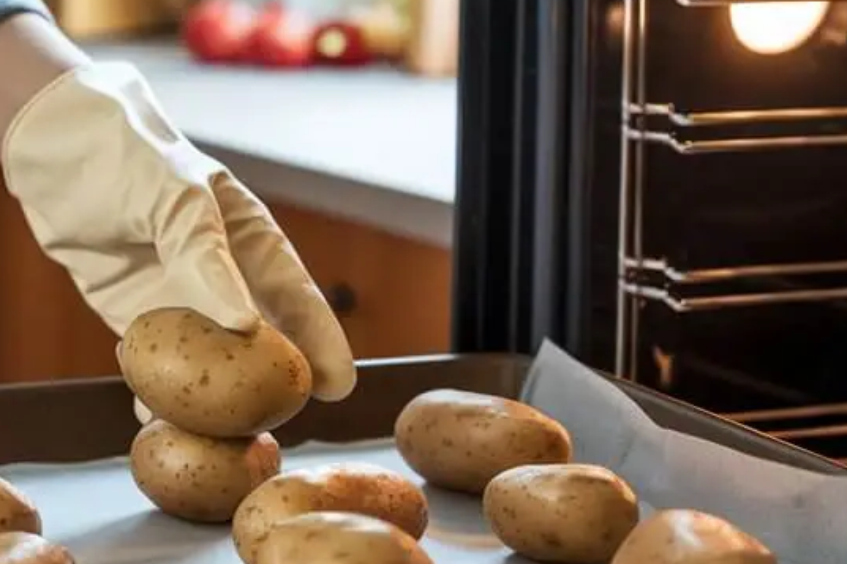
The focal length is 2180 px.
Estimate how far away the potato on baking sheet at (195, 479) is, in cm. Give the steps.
Edges: (129, 454), (277, 472)
Real span ~ 7.1 cm
Span in the image = sqrt((277 - 129)**2 + (472 - 454)**2) = 149 px
Depth = focal length * real span / span in the image = 2180 * 7.1 / 149 = 103.9 cm
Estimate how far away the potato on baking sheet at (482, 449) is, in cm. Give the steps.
Edges: (393, 431), (571, 457)
Real span ~ 8.6 cm
Span in the image = sqrt((571 - 393)**2 + (457 - 431)**2) = 180 px
Depth = focal length * real span / span in the image = 2180 * 8.6 / 180 = 104.2 cm
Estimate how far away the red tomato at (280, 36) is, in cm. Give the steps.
Edges: (252, 36), (316, 36)
Real span ~ 8.9 cm
Span in the image = 316 - 252 = 64 px
Depth = focal length * real span / span in the image = 2180 * 8.9 / 64 = 303.2 cm
